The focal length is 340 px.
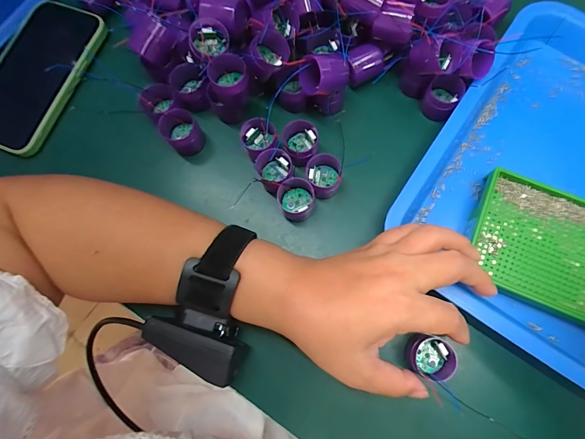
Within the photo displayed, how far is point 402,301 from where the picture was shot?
197mm

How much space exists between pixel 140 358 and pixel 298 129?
36.0cm

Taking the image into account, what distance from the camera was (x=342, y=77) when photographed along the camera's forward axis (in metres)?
0.270

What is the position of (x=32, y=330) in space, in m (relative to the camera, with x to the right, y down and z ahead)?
(-0.135, 0.058, 0.191)

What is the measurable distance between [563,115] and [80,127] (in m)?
0.457

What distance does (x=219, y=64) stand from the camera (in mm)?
274

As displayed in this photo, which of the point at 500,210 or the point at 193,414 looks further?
the point at 193,414

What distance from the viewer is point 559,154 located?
0.287 metres

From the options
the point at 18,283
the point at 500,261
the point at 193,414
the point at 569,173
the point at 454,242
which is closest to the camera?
the point at 18,283

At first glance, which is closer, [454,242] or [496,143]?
[454,242]

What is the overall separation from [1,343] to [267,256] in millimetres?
145

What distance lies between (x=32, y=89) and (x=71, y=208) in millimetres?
276

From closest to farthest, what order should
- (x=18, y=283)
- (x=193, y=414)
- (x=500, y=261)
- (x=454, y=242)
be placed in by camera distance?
1. (x=18, y=283)
2. (x=454, y=242)
3. (x=500, y=261)
4. (x=193, y=414)

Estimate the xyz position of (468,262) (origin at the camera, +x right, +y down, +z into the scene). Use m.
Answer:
(0.112, 0.027, 0.211)

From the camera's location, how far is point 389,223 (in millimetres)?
257

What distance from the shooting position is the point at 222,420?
333mm

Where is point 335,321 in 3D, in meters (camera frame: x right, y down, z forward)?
(0.026, 0.061, 0.205)

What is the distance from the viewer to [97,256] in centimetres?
22.9

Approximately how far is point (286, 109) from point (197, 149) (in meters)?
0.087

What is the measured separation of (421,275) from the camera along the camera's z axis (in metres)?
0.207

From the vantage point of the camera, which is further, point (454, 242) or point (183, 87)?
point (183, 87)

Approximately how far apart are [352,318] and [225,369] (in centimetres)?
9.3

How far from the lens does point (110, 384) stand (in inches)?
13.56
